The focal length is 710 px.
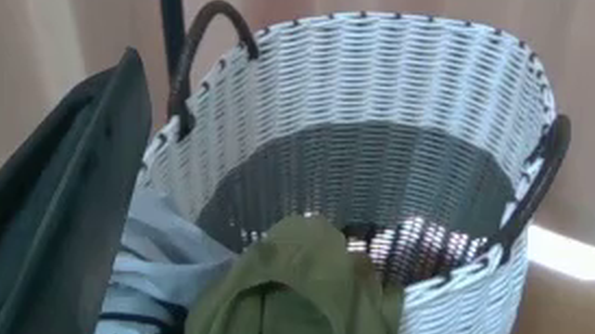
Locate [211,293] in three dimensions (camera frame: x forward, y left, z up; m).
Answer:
(0.442, 0.050, -0.076)

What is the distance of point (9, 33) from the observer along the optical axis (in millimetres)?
972

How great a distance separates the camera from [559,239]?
1.118 m

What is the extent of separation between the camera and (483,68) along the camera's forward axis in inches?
31.67

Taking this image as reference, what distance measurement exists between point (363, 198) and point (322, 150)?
103 mm

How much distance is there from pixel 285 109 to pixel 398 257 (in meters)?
0.288

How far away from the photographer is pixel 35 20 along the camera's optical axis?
0.948 meters

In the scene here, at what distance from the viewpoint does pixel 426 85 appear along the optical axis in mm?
835

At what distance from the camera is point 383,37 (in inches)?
31.15

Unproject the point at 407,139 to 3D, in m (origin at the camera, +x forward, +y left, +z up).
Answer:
(0.877, -0.140, 0.034)

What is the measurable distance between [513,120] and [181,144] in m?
0.381

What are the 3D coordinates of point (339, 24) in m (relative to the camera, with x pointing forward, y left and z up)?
(0.764, -0.049, 0.155)

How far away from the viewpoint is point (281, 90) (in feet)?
2.526

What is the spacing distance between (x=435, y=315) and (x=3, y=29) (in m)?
0.752

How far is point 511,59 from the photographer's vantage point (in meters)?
0.777

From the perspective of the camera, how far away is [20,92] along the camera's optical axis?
103.5 cm
